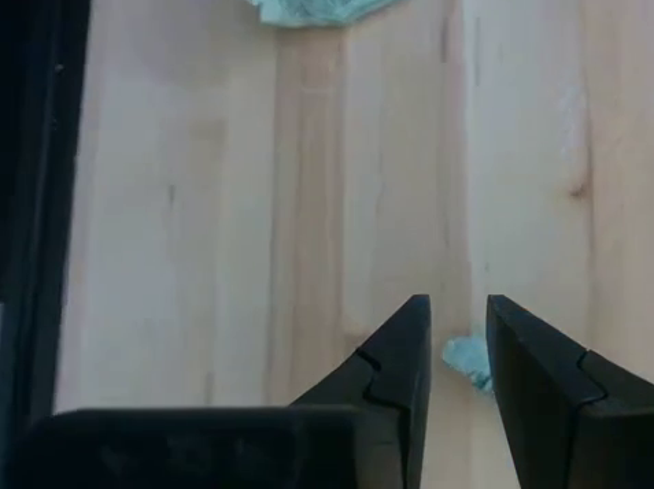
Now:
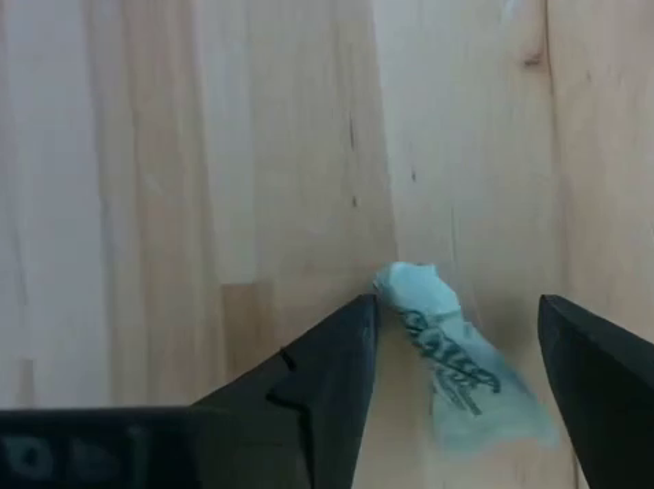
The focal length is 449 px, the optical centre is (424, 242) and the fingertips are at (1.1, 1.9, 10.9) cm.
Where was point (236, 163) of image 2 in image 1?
[364, 246]
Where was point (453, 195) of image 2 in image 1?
[513, 283]
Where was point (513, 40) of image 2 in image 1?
[565, 177]
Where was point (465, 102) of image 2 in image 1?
[527, 218]
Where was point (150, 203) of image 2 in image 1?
[303, 266]
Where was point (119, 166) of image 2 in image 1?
[286, 239]
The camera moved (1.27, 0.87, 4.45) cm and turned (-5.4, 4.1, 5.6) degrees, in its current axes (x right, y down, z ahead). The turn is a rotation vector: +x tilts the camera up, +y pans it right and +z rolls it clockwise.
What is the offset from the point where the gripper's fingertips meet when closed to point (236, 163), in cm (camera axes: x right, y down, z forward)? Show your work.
In image 1: (364, 246)
Lens distortion: small
Without the rotation = (364, 246) rotated by (5.4, -4.1, -5.6) degrees = (329, 211)
Disparity in x = 329 - 236 = 93 px
Pixels from centre = 329 - 424 = -95 px
Depth = (focal length × move right - pixels from centre × move ahead) / disparity = (449 × 1.27 - (-95) × 4.45) / 93 = (570.23 - (-422.75)) / 93 = 992.98 / 93 = 10.7 cm
Right of the camera = (x - centre x) × depth / focal length = (236 - 424) × 10.7 / 449 = -4.5 cm
Down from the camera = (y - centre y) × depth / focal length = (163 - 242) × 10.7 / 449 = -1.9 cm
Offset = (right, down, depth) - fingertips = (-4.5, -1.9, 10.7) - (1.1, 1.9, 10.9) = (-5.6, -3.8, -0.2) cm
Between the fingers? no
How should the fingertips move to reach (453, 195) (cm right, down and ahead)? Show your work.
In image 1: (513, 283)
Lens distortion: small
Without the rotation = (513, 283) rotated by (5.4, -4.1, -5.6) degrees = (481, 233)
Disparity in y = 233 - 195 = 38 px
Pixels from centre = 233 - 242 = -9 px
Depth = (focal length × move down - pixels from centre × move ahead) / disparity = (449 × 0.87 - (-9) × 4.45) / 38 = (390.63 - (-40.05)) / 38 = 430.68 / 38 = 11.3 cm
Right of the camera = (x - centre x) × depth / focal length = (453 - 424) × 11.3 / 449 = 0.7 cm
Down from the camera = (y - centre y) × depth / focal length = (195 - 242) × 11.3 / 449 = -1.2 cm
Offset = (right, down, depth) - fingertips = (0.7, -1.2, 11.3) - (1.1, 1.9, 10.9) = (-0.4, -3.1, 0.4) cm
Between the fingers? no
